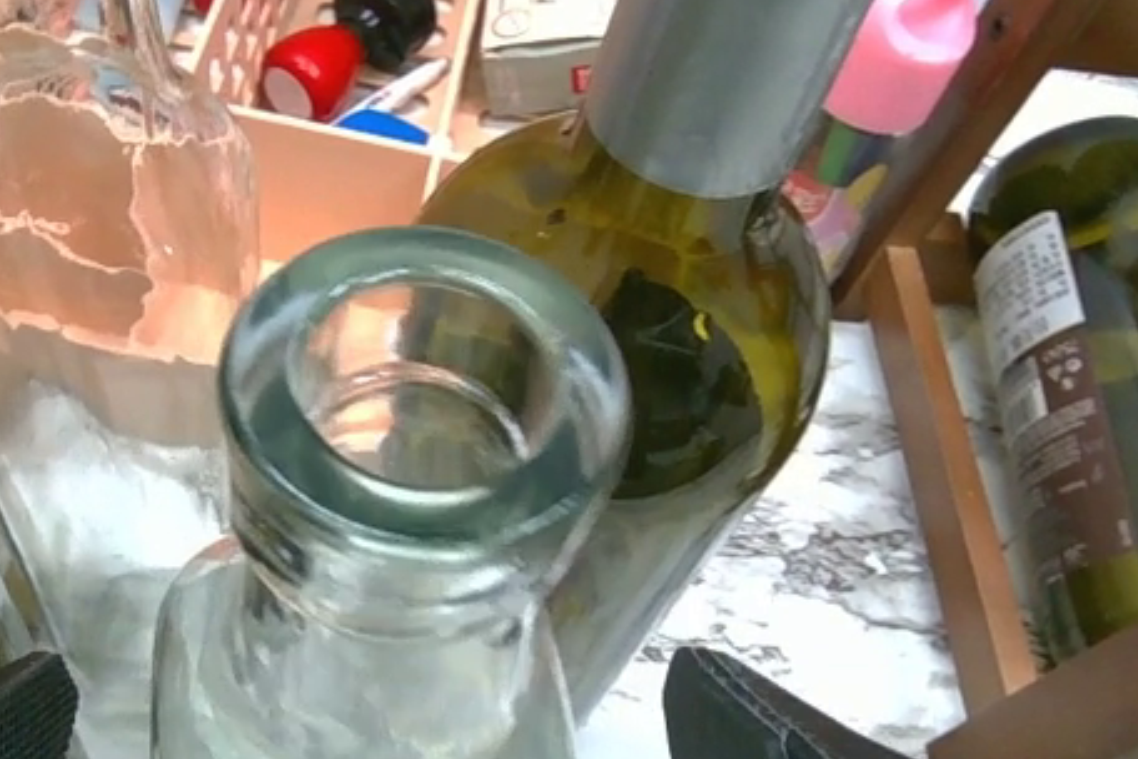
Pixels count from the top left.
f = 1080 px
1. Seen from the camera, in which direction would pushing the white label at (1029,300) sideways never bring it nearer to the wine bottle at (625,188): left or right?
right
2. A gripper starting at the camera moves straight at a fixed speed. Which of the white label at (1029,300) or the wine bottle at (625,188) takes more time to reach?
the white label
3. If you average the pixel positions of the wine bottle at (625,188) and the white label at (1029,300), is the result to the left or right of the white label at (1029,300)?
left
